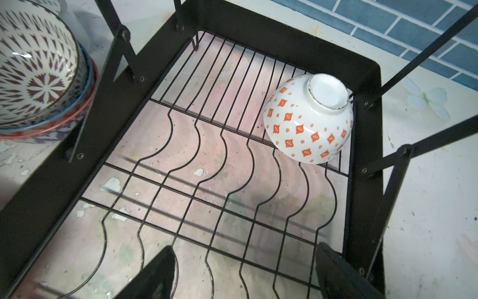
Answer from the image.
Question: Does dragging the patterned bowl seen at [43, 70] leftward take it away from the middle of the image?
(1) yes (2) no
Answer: 1

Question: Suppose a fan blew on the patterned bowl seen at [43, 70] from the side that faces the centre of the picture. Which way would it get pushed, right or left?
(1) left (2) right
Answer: 1

